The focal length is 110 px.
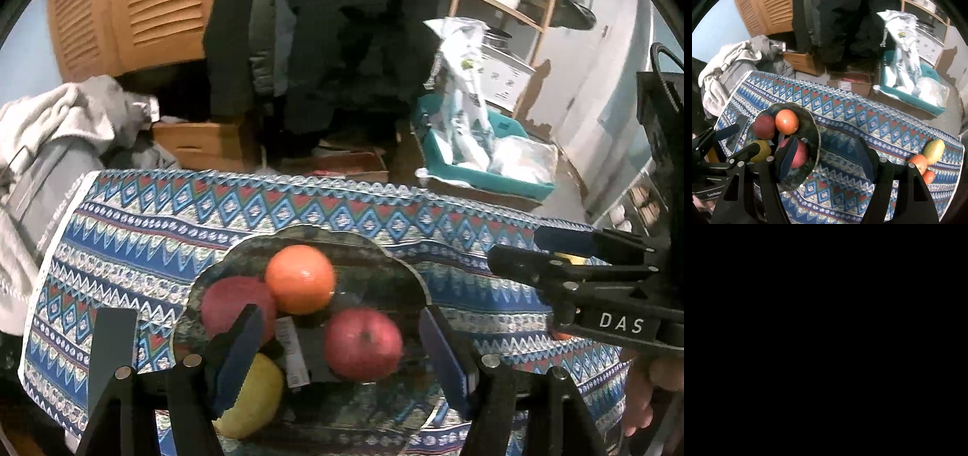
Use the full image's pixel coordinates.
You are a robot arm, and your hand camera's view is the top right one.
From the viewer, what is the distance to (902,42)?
23.6 centimetres

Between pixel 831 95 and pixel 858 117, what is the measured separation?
0.102 meters

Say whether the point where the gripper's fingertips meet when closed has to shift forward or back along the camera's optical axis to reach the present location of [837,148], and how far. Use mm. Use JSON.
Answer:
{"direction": "forward", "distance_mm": 97}

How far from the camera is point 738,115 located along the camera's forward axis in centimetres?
34.4

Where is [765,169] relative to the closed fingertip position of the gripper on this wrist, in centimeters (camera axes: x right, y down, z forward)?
(-4.4, 0.5, -7.0)

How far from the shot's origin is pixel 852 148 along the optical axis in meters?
0.229

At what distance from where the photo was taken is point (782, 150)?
85 millimetres

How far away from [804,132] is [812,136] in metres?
0.041

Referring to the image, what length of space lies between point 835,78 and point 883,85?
0.411 m

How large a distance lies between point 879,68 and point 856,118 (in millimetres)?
313

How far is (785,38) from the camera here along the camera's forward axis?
0.744 metres

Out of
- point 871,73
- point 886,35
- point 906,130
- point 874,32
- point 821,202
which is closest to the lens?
point 821,202

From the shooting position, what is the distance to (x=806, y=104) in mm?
315

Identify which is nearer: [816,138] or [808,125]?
[816,138]

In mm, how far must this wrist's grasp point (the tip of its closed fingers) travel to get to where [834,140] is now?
110

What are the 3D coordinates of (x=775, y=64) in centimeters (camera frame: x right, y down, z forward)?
(-40.9, -38.4, 73.0)

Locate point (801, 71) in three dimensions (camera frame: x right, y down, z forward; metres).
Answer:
(-0.209, -0.353, 0.861)

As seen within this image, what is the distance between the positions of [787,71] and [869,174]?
925 mm

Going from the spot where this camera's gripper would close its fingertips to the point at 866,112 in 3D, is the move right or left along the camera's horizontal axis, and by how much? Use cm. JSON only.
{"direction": "right", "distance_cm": 10.4}

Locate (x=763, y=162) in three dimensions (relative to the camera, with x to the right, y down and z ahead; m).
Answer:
(-0.048, 0.040, 0.066)

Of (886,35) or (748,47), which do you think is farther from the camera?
(748,47)

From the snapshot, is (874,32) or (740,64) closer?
(874,32)

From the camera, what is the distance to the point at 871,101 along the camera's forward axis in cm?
26.8

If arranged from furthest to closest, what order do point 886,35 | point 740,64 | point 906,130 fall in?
point 740,64, point 886,35, point 906,130

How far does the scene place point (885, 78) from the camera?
1.111 ft

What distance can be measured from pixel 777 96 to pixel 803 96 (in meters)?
0.109

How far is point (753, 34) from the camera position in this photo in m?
0.659
